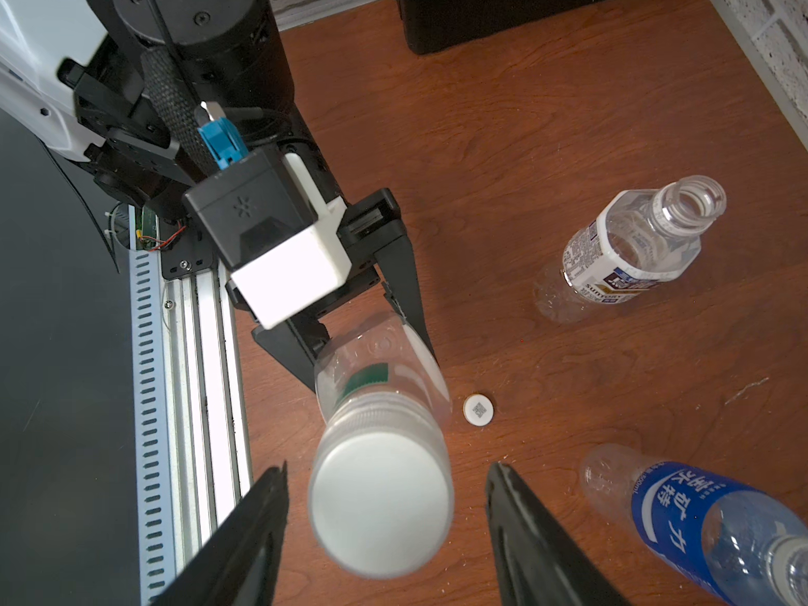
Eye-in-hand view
[request] How far ahead, along the approach direction, is the small cap at (478,408) from the gripper fingers, in inches? Round it. Number only.
[reply] 9
[request] How far ahead, along the approach direction, is the blue-labelled bottle at (726,535) from the gripper fingers, in inches? Round it. Number only.
[reply] 2
[request] left or right to line up w/ the blue-labelled bottle at (726,535)?
[reply] right
[request] Do the fingers need to come up or go down in the wrist cam's view to aim at the blue-labelled bottle at (726,535)?
[reply] down
